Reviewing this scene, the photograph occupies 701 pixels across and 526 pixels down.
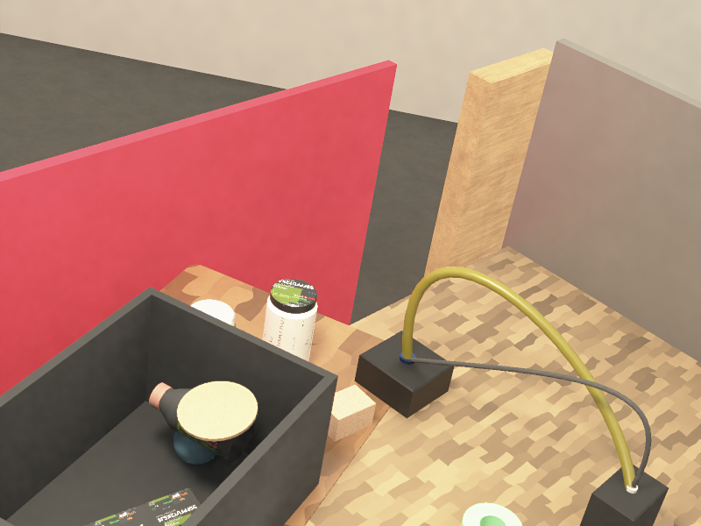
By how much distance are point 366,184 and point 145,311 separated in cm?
80.0

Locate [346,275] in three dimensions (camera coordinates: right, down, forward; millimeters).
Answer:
(-8, 24, 2145)

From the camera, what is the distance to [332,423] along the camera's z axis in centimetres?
139.2

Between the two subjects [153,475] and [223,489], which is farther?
[153,475]

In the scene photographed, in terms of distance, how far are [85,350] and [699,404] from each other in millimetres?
866

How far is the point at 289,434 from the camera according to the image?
1.17 metres

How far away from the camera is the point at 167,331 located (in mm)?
1330

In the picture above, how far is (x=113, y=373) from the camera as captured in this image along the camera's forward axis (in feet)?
4.28

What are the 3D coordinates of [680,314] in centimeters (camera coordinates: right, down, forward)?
(49.1, 7.6, 165.7)

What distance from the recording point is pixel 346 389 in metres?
1.43

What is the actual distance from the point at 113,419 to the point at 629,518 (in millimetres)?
617

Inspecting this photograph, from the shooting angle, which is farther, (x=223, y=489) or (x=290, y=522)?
(x=290, y=522)

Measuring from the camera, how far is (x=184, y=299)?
1.60 m

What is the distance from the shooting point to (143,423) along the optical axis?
4.505 ft

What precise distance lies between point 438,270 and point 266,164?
0.51 metres

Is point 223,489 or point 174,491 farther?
point 174,491

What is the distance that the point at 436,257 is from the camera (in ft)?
8.85
